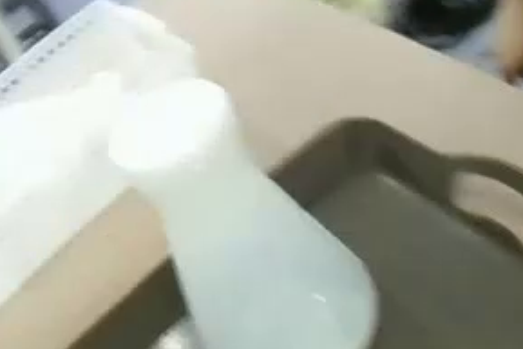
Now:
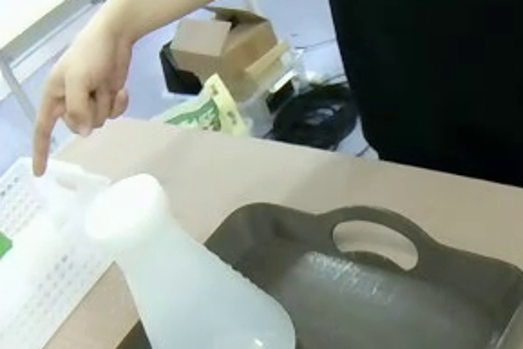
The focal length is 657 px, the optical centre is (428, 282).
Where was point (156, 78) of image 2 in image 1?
out of view
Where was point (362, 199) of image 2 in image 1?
[500, 150]
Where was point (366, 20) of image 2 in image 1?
out of view
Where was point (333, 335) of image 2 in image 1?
[426, 321]
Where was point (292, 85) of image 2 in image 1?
out of view
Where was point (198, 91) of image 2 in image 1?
out of view
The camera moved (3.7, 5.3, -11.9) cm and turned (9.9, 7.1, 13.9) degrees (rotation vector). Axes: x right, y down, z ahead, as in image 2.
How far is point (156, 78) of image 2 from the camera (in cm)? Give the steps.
Match in image 1: out of view, so can't triangulate
Depth ~ 290.2 cm
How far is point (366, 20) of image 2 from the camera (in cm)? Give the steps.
Match in image 1: out of view, so can't triangulate
Depth ~ 56.8 cm
